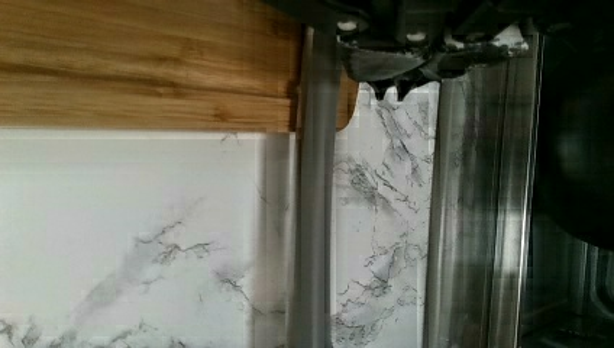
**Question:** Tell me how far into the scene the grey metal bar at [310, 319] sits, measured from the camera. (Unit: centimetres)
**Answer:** 17.9 centimetres from the camera.

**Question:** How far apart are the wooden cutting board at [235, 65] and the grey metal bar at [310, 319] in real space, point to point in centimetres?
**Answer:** ~10.4 centimetres

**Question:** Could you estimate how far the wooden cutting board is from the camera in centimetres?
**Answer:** Maybe 17.3 centimetres.

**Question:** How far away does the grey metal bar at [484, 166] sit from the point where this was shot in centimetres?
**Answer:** It's 32.2 centimetres away.

